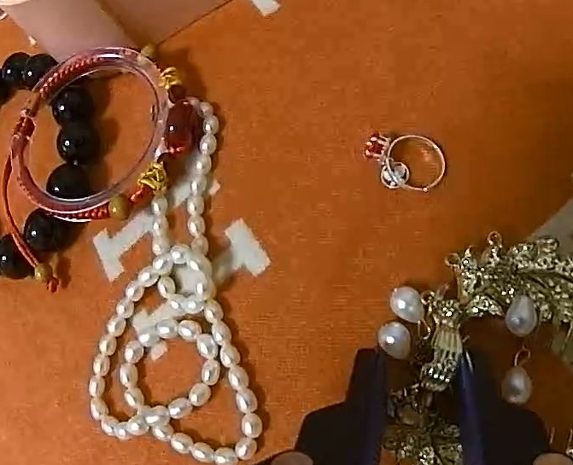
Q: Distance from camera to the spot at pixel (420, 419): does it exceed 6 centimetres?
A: yes
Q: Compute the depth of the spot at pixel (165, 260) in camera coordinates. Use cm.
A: 14.8 centimetres
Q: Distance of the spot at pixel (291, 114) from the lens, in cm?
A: 15.6 centimetres
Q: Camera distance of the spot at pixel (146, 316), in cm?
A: 15.2 centimetres
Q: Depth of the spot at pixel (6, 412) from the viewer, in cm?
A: 16.0 centimetres
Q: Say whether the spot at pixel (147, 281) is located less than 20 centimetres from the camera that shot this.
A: yes
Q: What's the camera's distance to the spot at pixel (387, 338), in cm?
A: 12.5 centimetres
